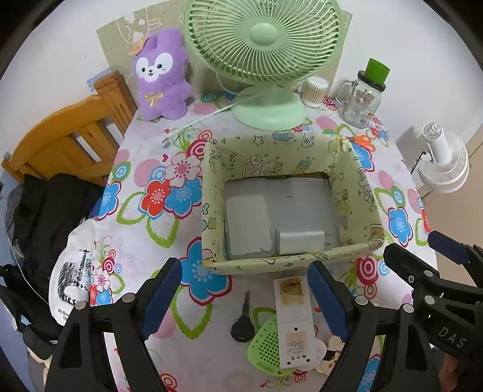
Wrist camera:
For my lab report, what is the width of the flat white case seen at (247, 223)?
Close to 5.3 cm.
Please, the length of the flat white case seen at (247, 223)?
7.8 cm or so.
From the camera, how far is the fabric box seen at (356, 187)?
Depth: 20.7 cm.
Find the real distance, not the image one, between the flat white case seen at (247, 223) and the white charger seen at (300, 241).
approx 7.0 cm
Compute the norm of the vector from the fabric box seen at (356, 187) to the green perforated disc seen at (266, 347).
I'd say 23.7 cm.
